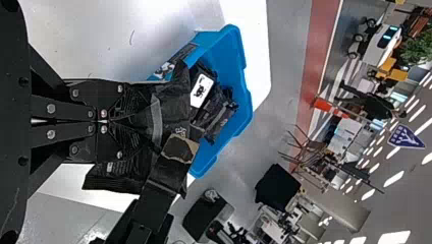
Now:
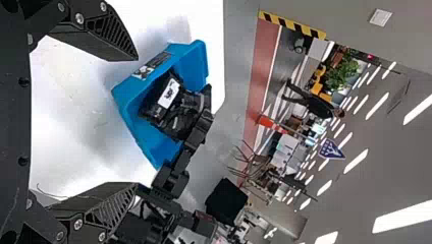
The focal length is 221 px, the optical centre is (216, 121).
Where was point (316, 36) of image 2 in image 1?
[393, 1]
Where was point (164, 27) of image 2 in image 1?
[189, 13]
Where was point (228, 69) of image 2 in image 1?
[279, 49]
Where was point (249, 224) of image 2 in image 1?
[302, 210]
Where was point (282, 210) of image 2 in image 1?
[340, 200]
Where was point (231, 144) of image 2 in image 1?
[283, 129]
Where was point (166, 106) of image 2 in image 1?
[197, 105]
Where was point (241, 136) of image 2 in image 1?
[294, 121]
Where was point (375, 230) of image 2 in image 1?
out of view
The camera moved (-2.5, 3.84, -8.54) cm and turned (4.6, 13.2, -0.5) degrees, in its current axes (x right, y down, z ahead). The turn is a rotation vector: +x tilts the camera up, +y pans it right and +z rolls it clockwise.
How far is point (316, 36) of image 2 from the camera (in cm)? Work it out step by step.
Match in image 1: (393, 1)
Lens distortion: small
Without the rotation = (393, 1) rotated by (-4.6, -13.2, 0.5) degrees = (318, 38)
Disparity in x = 318 − 316 = 2 px, too small to triangulate
Depth by eye ≈ 233.0 cm
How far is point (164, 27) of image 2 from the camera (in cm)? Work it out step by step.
Match in image 1: (189, 13)
Lens distortion: small
Without the rotation = (189, 13) rotated by (-4.6, -13.2, 0.5) degrees = (138, 29)
Disparity in x = 138 − 164 = -26 px
Pixels from centre = 138 − 216 = -78 px
Depth = (focal length × move right − pixels from centre × move ahead) ÷ disparity = (221 × (-2.5) − (-78) × (-8.54)) ÷ (-26) = (-552.5 − 666.12) ÷ (-26) = -1218.62 ÷ (-26) = 46.9 cm
